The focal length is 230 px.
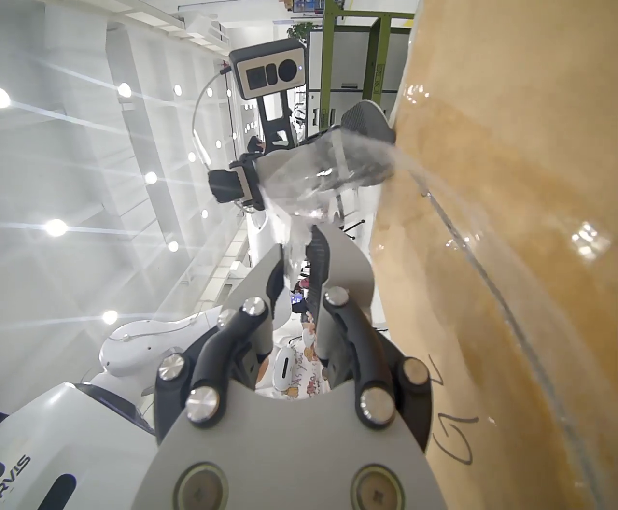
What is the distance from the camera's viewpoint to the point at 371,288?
92 mm

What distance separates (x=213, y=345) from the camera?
0.233 ft

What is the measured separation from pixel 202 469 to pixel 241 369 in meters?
0.029

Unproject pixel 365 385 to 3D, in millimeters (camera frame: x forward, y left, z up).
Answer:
(61, -18, -38)

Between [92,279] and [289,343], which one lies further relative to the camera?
[92,279]

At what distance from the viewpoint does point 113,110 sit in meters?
3.523

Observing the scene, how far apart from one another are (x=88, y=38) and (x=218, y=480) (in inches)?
207.21

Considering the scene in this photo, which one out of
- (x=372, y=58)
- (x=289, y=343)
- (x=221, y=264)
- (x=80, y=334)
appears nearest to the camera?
(x=289, y=343)

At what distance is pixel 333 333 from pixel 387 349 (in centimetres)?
1.9

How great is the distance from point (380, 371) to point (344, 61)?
6.166 ft

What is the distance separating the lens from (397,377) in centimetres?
6.7

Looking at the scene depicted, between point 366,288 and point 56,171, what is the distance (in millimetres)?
4425

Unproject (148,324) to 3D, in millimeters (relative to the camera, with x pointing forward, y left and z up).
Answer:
(457, 310, -160)

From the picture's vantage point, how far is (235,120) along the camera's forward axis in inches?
251.59

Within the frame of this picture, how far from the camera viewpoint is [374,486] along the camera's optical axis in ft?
0.147

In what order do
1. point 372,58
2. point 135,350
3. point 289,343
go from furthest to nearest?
point 372,58
point 289,343
point 135,350

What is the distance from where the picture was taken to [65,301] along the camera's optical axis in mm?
3017

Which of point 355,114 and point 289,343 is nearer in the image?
point 355,114

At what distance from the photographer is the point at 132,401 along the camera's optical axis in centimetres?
37.9

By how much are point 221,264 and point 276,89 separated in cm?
671.6

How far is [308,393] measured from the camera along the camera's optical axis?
3.061 ft

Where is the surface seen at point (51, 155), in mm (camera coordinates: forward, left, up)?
(2772, 3284, 1193)

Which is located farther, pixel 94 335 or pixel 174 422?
pixel 94 335
